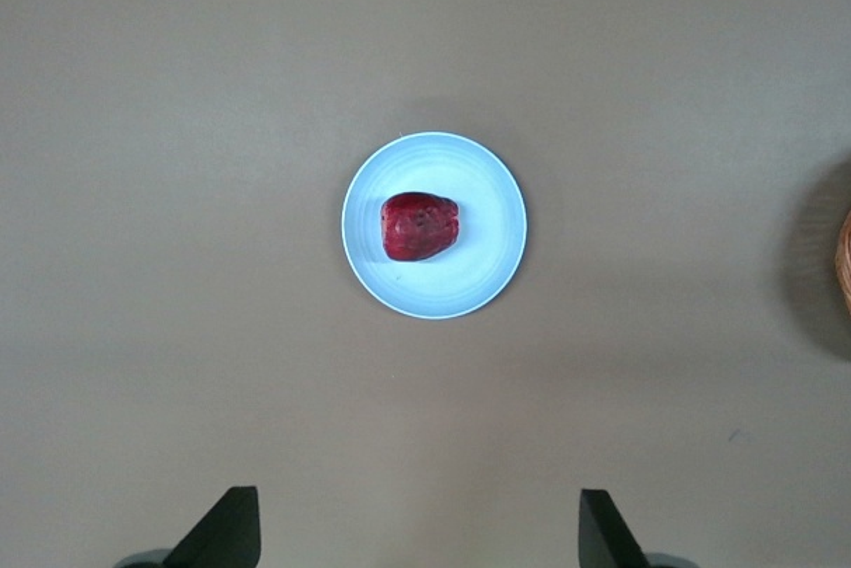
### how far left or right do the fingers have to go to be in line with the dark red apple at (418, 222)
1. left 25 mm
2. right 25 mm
1

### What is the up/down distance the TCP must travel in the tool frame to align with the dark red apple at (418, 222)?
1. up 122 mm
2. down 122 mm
1

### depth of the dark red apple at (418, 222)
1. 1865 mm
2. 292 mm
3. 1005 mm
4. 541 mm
4

